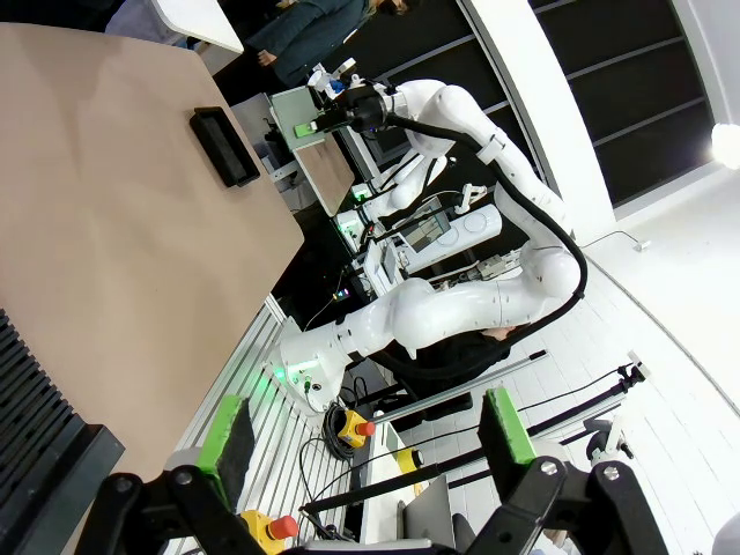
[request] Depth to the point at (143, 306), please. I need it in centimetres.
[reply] 45.6 cm
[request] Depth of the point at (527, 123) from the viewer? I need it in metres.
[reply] 4.227 m
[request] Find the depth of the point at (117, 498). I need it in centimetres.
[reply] 8.3 cm
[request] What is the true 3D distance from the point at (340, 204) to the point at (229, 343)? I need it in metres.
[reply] 1.675 m
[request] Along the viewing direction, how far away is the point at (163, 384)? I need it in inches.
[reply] 17.1 in
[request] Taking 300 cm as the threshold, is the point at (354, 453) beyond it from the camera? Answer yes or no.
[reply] no
